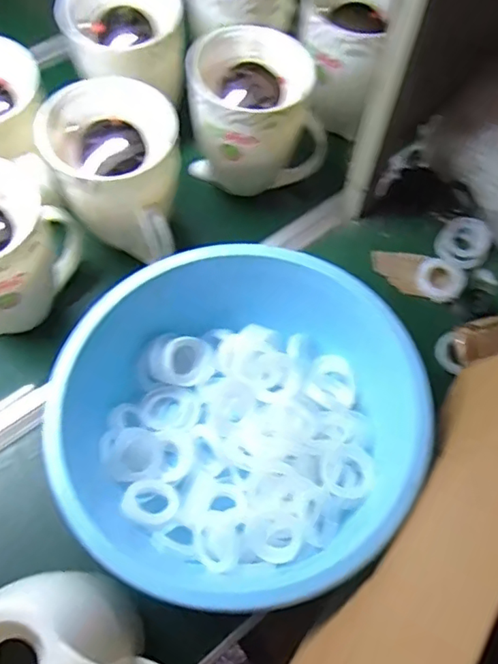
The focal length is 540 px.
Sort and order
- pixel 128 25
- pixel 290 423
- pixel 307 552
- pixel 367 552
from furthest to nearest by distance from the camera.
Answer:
pixel 128 25, pixel 290 423, pixel 307 552, pixel 367 552

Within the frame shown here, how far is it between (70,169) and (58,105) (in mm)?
71

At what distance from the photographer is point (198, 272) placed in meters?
0.632

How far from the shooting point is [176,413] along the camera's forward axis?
0.656 metres

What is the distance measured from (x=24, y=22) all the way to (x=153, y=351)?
3.280ft

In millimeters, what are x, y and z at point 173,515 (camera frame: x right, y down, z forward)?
(-81, 198, 582)

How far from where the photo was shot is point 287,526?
54.0 centimetres

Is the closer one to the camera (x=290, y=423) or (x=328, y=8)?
(x=290, y=423)

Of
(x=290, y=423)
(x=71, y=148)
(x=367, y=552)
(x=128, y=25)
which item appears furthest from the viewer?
(x=128, y=25)

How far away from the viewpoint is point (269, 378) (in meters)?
0.635

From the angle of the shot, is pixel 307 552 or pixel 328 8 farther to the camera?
pixel 328 8

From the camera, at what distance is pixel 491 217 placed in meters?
0.757

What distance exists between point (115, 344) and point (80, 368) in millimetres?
47

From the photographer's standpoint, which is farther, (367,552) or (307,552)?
(307,552)

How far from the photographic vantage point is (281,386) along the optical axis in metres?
0.638

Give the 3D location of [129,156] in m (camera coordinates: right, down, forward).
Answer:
(-0.145, -0.213, 0.675)

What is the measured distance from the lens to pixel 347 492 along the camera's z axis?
22.62 inches

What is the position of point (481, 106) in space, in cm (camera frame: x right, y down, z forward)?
(33.4, -32.3, 78.3)

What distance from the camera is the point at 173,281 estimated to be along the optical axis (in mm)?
620

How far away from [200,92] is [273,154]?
0.415 feet

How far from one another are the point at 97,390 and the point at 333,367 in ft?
0.916

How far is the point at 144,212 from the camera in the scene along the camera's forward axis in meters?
0.655

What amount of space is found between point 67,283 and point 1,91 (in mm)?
250
